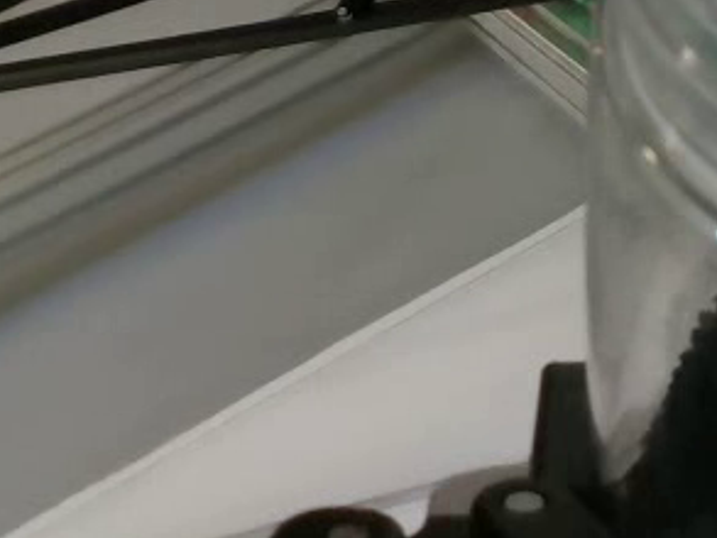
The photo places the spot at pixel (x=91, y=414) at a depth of 999 millimeters.
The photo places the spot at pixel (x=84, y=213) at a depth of 1144 millimeters.
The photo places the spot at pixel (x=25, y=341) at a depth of 1083 millimeters.
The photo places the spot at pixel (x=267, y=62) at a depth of 1155 millimeters.
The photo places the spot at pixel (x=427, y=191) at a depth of 1051 millimeters.
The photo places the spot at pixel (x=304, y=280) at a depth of 1026 millimeters.
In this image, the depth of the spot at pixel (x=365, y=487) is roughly 850 millimeters.
